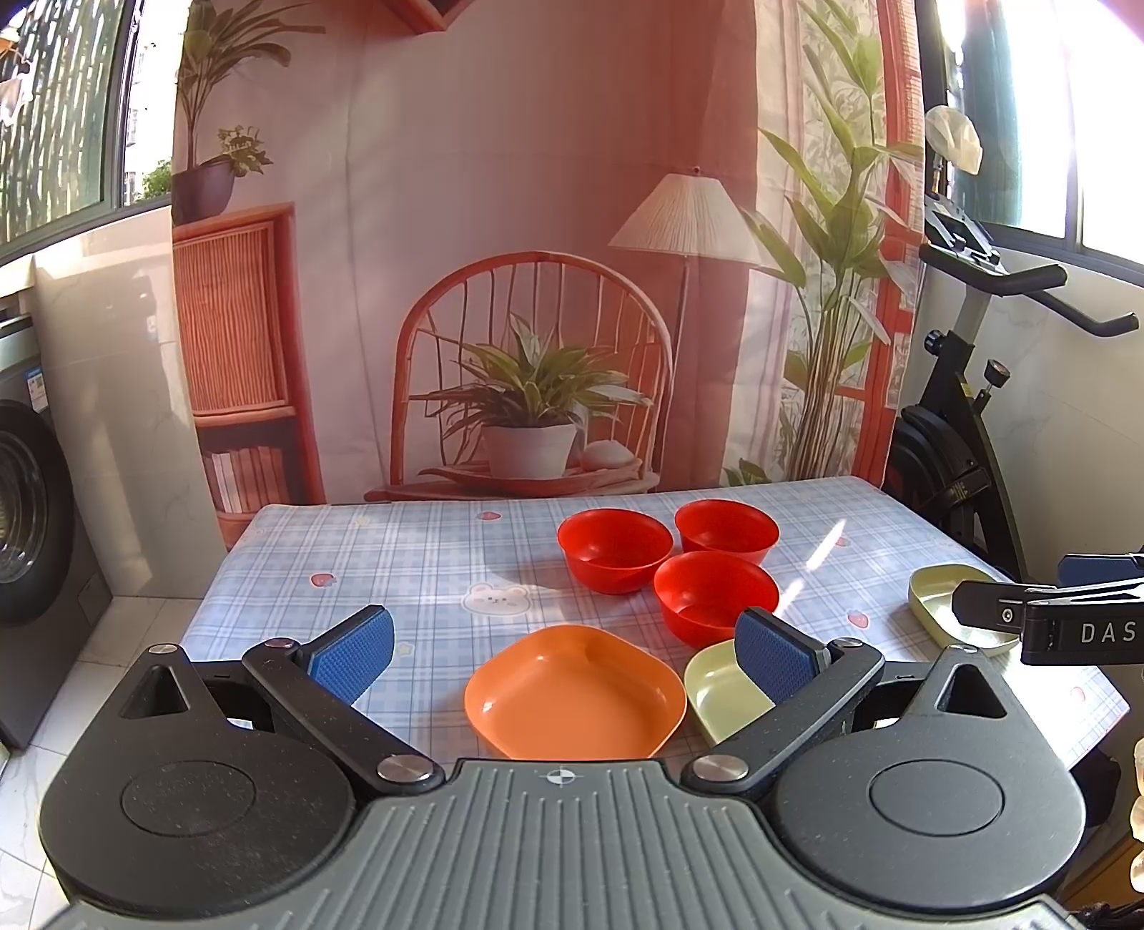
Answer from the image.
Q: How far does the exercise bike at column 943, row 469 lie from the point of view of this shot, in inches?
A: about 34.7 inches
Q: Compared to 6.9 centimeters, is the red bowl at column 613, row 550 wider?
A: yes
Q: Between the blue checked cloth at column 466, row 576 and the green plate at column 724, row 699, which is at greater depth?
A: the blue checked cloth
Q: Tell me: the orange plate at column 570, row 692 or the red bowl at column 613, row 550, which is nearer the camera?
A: the orange plate
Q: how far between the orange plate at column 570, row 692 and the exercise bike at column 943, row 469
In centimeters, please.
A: about 92.1 centimeters
